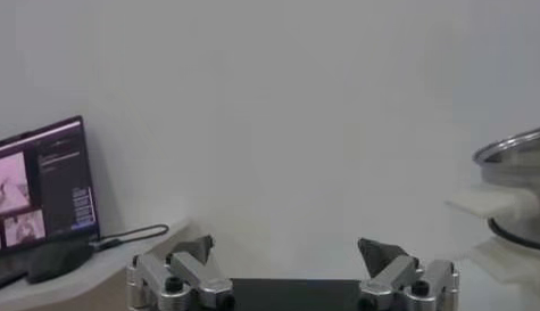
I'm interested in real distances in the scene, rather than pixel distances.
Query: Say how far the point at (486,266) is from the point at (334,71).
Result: 17.3 in
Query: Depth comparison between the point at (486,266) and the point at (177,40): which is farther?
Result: The point at (177,40)
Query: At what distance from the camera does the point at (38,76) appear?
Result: 33.3 in
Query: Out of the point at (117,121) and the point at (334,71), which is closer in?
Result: The point at (334,71)
